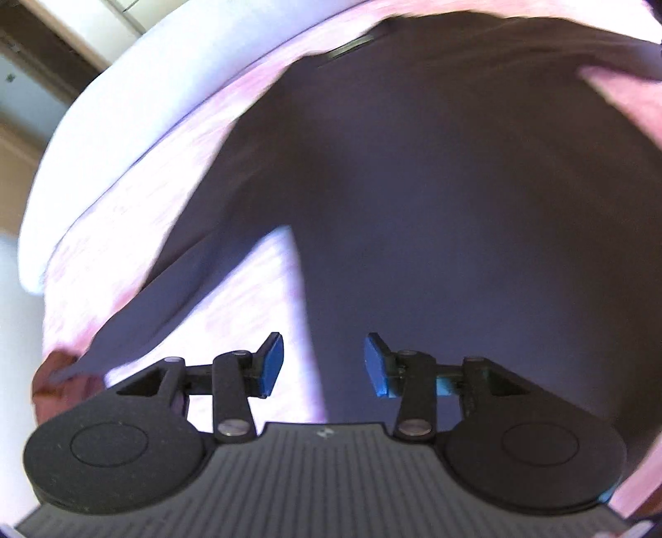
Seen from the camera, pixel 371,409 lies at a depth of 8.1in.
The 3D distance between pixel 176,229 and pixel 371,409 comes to 12.4in.
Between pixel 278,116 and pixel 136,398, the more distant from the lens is pixel 278,116.
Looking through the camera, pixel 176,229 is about 14.1in away.
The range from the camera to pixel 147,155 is 18.9in.
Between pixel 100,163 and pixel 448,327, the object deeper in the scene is pixel 100,163.
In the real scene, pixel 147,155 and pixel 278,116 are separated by 12.1in, point to point.
